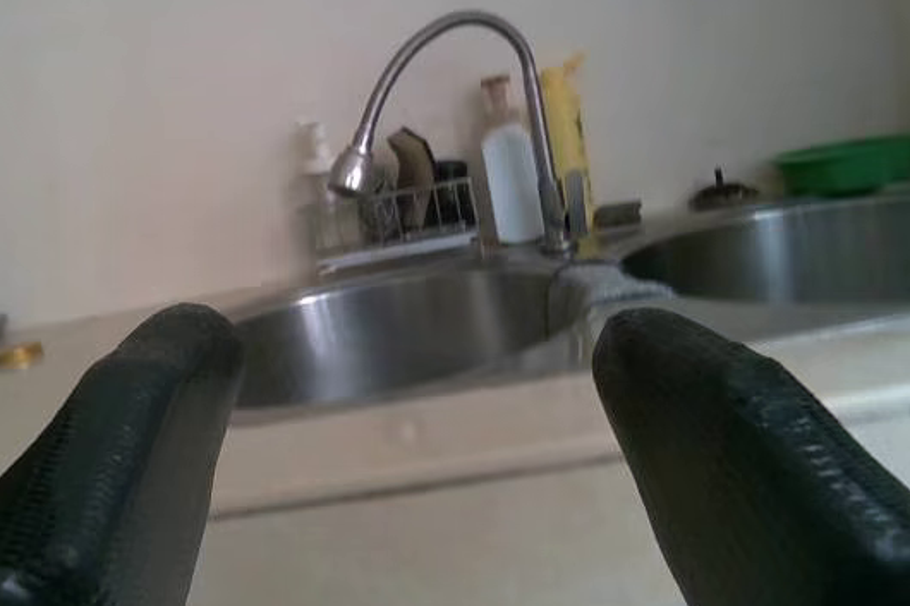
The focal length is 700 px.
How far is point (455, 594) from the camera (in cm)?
29.2
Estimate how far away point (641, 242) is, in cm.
70.2
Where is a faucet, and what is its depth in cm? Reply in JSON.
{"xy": [354, 169], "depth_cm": 58.6}
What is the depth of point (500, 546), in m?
0.286
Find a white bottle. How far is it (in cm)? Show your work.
Pixel: (505, 143)
Edge pixels: (495, 78), (522, 240)
Apparent size = √((522 - 495)² + (240 - 78)²) = 164 px
Real size ≈ 18.3 cm
Distance from the camera = focal length · real size / apparent size = 700 · 18.3 / 164 = 78.1 cm
